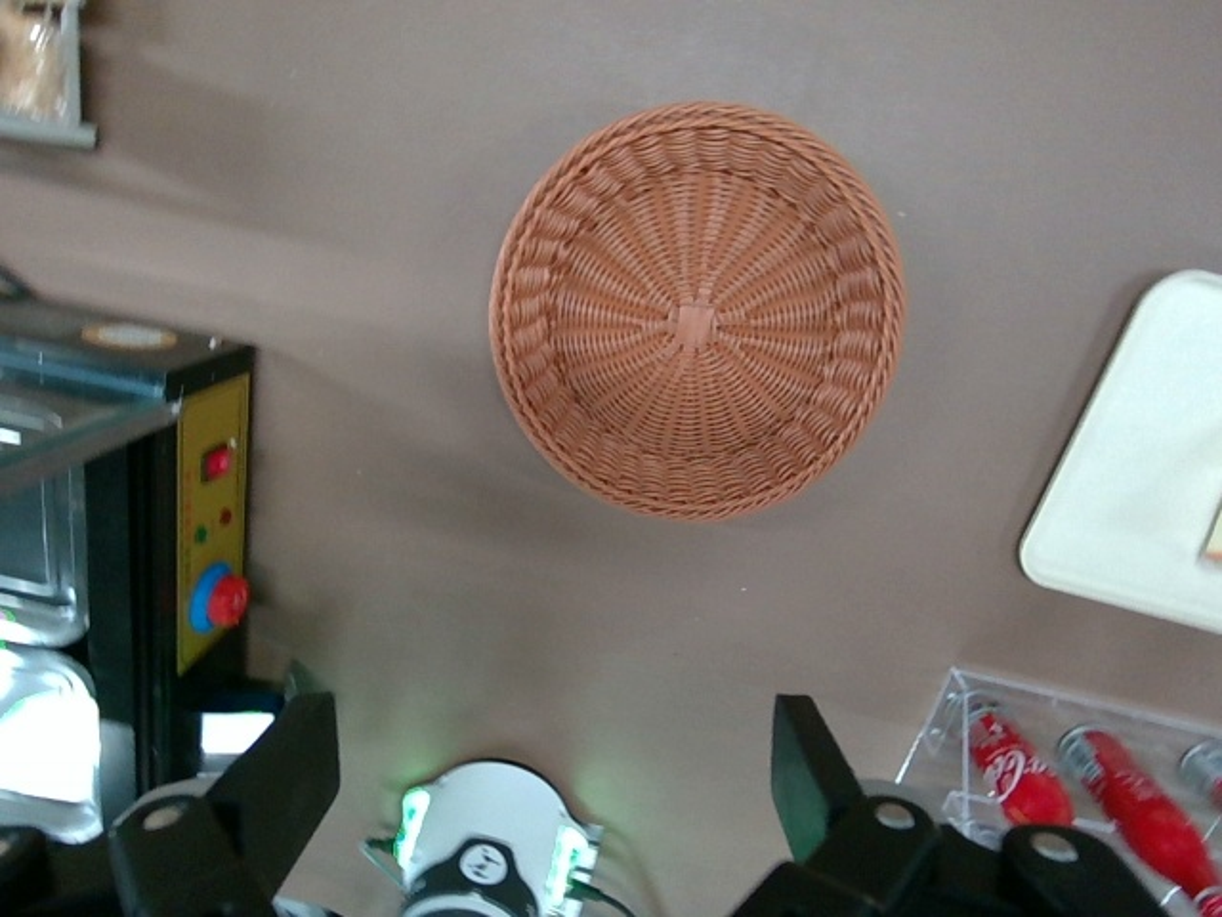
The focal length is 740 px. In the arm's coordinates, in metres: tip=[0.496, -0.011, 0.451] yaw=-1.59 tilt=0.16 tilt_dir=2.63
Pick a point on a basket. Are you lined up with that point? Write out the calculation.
Basket: at (699, 306)
Where the gripper would land: (638, 366)
Offset right in the image ≈ 0.047 m
Offset up in the image ≈ 0.047 m
Image right, in the arm's axes = (cos(yaw), sin(yaw)) = (cos(-1.59), sin(-1.59)) = (-0.019, -1.000)
Image up, in the arm's axes = (-sin(yaw), cos(yaw)) = (1.000, -0.019)
Move = offset right · image right + offset up · image up = 0.047 · (-0.019, -1.000) + 0.047 · (1.000, -0.019) = (0.046, -0.048) m
New position = tip + move = (0.496, -0.011) + (0.046, -0.048) = (0.542, -0.059) m
Length of the move = √(0.046² + (-0.048)²) = 0.066 m
Lined up (within 0.02 m)? 0.066 ≥ 0.02, so no
